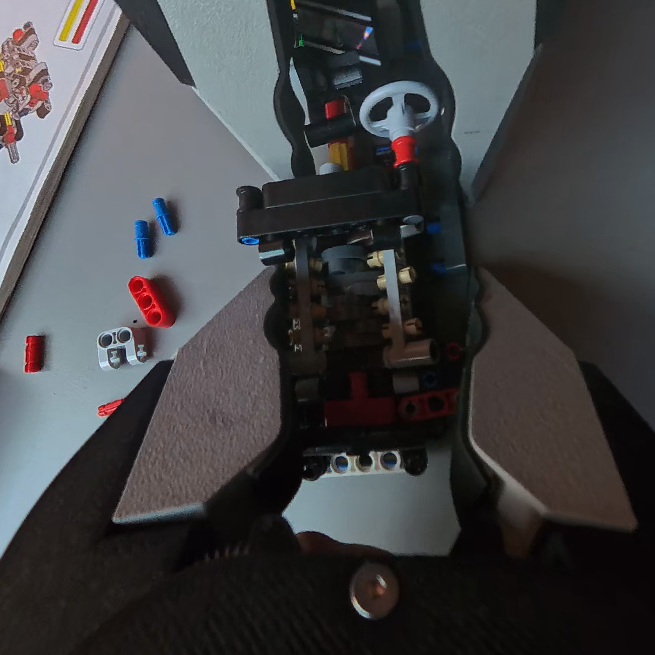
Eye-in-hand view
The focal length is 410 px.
1. Less than 40 centimetres between the lens and point <194, 291>? (Y/N)
Y.
2. depth check: point <190, 370> beyond point <427, 275>? (Y/N)
N.
3. What is the direct line distance between point <318, 456> and point <194, 291> (centimetres)? No need to be exact. Leave out the unit.
9
